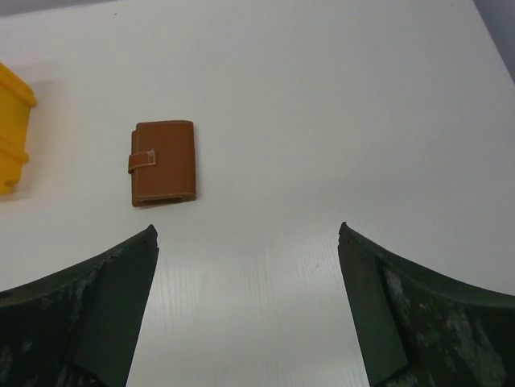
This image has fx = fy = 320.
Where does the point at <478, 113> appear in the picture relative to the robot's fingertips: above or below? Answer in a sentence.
The point at <478, 113> appears above the robot's fingertips in the picture.

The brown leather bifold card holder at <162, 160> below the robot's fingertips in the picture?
No.

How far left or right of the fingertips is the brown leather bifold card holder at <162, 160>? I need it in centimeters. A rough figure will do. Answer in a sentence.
The lateral shift required before the jaws line up with the brown leather bifold card holder at <162, 160> is 11 cm to the left.

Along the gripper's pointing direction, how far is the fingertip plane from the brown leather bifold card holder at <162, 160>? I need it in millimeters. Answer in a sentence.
For the fingertips to be even with the brown leather bifold card holder at <162, 160>, the arm must advance 198 mm.

